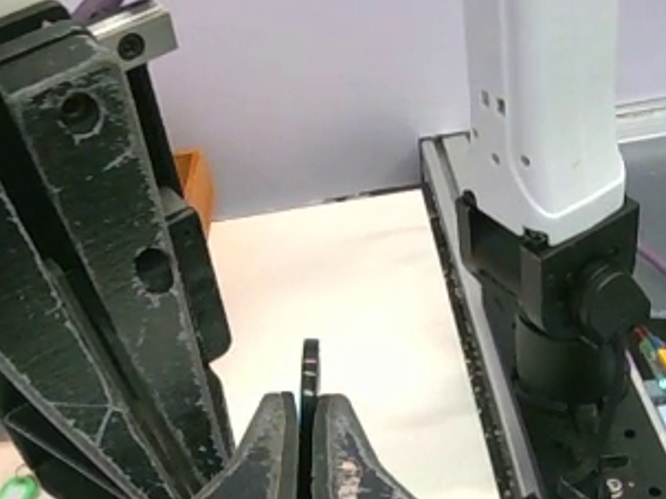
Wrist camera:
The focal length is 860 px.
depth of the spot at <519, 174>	15.2 in.
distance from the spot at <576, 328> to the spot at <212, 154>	16.5 in.
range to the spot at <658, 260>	23.5 in.
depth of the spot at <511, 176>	15.4 in.
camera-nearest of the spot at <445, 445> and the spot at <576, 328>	The spot at <576, 328>.
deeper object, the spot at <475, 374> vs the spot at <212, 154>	The spot at <212, 154>.
